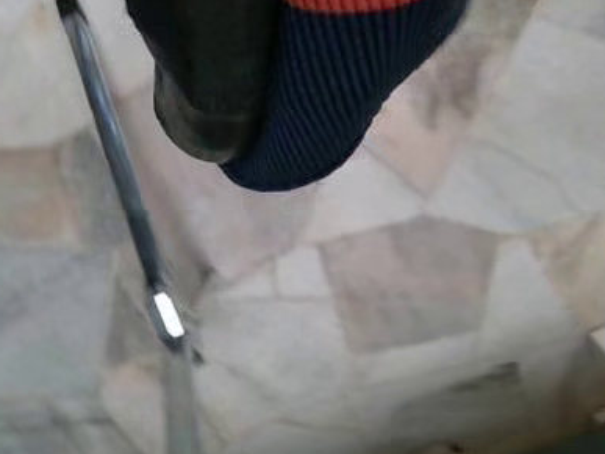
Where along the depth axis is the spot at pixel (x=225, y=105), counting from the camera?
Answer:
7.0 cm
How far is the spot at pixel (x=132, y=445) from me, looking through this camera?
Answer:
100.0 cm
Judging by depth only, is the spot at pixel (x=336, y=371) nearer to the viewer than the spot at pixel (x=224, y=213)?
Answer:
no
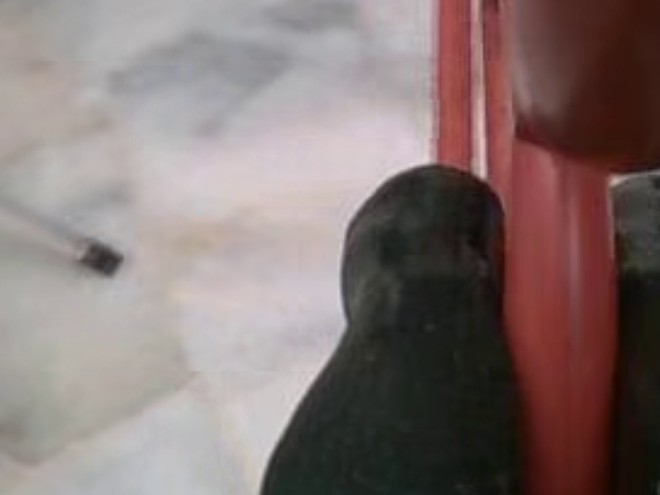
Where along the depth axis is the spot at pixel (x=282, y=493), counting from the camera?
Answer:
6.3 cm
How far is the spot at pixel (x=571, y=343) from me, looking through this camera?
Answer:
6.6 cm
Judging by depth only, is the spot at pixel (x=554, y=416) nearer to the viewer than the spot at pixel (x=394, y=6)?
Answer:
yes
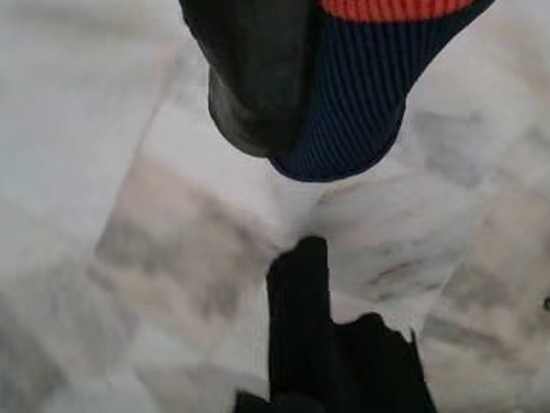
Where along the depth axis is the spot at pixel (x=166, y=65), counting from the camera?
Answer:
80.8 cm
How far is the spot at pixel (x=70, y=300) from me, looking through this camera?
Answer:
107.8 cm
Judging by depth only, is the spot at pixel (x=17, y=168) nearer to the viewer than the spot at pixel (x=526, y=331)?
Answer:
yes
